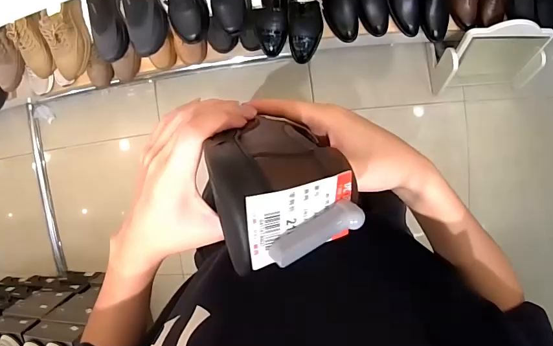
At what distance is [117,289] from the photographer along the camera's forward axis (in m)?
0.324

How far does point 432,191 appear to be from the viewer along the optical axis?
0.324 metres

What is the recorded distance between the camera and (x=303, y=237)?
0.734 ft

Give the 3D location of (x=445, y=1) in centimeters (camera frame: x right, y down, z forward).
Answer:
(52.4, -50.4, 103.8)

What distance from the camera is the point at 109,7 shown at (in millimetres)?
897

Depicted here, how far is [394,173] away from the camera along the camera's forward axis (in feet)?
1.038

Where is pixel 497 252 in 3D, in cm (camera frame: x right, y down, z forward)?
(22.7, 7.6, 35.2)

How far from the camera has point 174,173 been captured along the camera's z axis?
282 mm

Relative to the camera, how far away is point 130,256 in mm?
318

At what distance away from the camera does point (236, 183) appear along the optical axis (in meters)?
0.216

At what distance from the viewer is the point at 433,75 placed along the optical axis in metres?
1.408

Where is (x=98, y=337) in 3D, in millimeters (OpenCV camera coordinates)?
(-172, 164, 341)

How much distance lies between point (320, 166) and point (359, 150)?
0.087m
